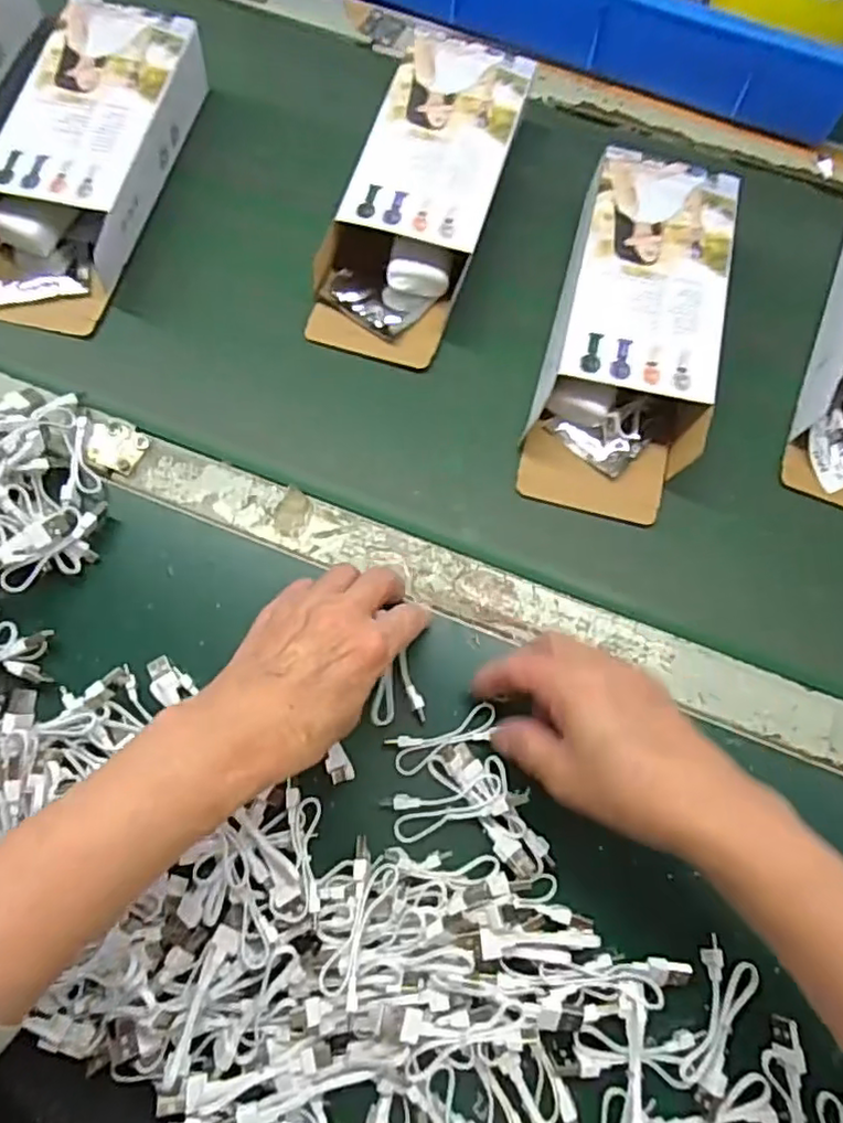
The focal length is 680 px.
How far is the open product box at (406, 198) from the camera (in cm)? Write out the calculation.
Endpoints: (474, 40), (356, 355)
True span ≈ 24.7 cm
Apparent span = √((474 - 356)² + (355 - 40)²) = 336 px
Distance = focal length · true span / apparent span = 680 · 24.7 / 336 = 50.0 cm
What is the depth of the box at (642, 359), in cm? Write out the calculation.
Endpoints: (685, 164), (595, 516)
True span ≈ 24.6 cm
Apparent span = √((685 - 595)² + (516 - 164)²) = 363 px
Distance = focal length · true span / apparent span = 680 · 24.6 / 363 = 46.1 cm
